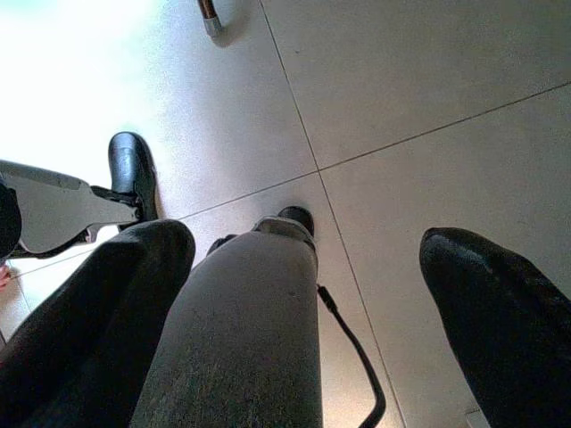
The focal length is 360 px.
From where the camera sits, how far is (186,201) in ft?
1.974

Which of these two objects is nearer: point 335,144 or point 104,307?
point 104,307

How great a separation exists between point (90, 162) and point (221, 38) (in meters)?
0.297

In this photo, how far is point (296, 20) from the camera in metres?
0.552

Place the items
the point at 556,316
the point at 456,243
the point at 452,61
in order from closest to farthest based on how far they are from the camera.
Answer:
the point at 556,316
the point at 456,243
the point at 452,61

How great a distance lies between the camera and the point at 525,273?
0.070 meters

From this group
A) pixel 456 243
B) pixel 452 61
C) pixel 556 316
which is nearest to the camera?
pixel 556 316

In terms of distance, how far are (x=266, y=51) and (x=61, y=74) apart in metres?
0.335

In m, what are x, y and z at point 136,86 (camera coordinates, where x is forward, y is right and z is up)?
(0.579, -0.241, 0.199)

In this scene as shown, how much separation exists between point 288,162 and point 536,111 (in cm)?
39.2

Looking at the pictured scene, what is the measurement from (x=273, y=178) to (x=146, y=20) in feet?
1.037

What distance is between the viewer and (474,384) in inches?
3.09

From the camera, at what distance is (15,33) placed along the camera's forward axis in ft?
1.890

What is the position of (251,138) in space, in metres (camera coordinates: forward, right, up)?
(0.580, -0.056, 0.114)

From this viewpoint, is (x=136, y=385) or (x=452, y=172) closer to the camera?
(x=136, y=385)

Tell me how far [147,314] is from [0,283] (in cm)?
72.6

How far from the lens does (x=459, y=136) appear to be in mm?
565

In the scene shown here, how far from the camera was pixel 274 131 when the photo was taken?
1.892ft

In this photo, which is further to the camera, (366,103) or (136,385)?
(366,103)

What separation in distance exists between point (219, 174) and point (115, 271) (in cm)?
53.4

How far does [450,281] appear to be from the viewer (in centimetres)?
8.7

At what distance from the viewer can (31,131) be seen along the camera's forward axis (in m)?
0.598

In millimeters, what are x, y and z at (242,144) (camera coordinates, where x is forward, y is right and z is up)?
(582, -70, 106)
